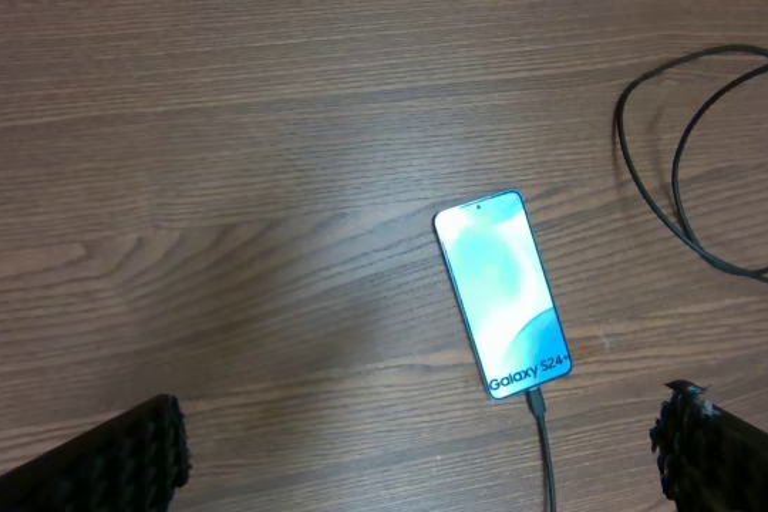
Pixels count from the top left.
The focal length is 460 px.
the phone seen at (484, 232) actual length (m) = 0.157
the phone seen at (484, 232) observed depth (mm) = 368
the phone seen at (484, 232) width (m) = 0.074
